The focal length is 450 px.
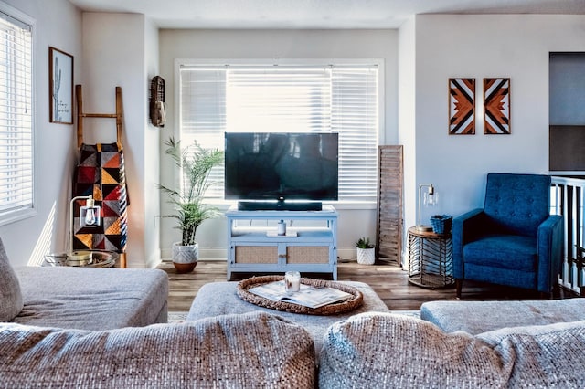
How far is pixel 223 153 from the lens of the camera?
16.1 ft

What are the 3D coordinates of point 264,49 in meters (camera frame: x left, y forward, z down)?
(0.31, 5.00, -1.60)

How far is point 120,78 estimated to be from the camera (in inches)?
174

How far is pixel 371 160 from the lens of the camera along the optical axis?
201 inches

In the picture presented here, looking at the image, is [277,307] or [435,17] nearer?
[277,307]

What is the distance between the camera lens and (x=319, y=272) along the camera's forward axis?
14.5ft

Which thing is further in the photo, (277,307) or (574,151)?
(574,151)

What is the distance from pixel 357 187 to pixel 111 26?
3.03m

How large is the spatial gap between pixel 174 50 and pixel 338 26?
182cm

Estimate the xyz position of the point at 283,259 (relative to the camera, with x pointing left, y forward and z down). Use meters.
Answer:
(0.08, 4.28, 0.62)

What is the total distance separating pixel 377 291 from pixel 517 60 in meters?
2.66

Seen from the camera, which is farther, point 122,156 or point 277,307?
point 122,156

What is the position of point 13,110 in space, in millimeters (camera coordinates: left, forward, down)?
(2040, 3305, -611)

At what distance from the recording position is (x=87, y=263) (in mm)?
2725

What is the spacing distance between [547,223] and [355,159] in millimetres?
2139

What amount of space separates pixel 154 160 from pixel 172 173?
324 millimetres

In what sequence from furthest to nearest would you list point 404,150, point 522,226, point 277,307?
1. point 404,150
2. point 522,226
3. point 277,307

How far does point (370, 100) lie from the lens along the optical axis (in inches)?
200

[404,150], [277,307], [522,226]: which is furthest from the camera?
[404,150]

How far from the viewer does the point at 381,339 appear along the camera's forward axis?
0.75 metres

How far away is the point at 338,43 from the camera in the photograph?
502cm

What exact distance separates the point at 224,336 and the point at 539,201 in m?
3.93

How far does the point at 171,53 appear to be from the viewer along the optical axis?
4984 millimetres
